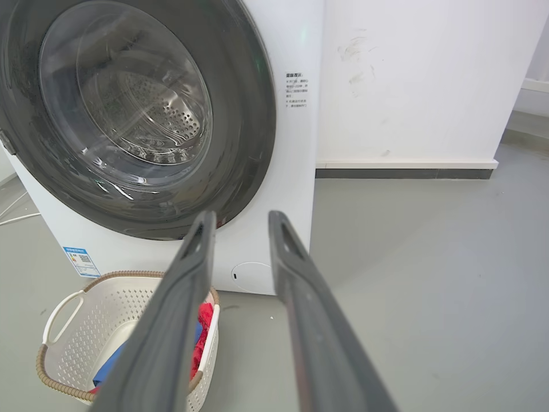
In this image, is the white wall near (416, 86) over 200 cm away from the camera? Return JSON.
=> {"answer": false}
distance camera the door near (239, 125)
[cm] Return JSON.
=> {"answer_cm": 39.7}
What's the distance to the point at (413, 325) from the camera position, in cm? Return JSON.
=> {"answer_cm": 66.2}
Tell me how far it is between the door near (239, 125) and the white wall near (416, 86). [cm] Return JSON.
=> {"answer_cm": 78.5}
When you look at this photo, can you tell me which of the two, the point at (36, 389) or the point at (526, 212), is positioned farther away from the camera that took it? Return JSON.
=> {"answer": "point at (526, 212)"}
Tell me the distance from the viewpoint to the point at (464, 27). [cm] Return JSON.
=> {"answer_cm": 84.9}
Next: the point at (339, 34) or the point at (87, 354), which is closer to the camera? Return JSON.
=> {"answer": "point at (87, 354)"}
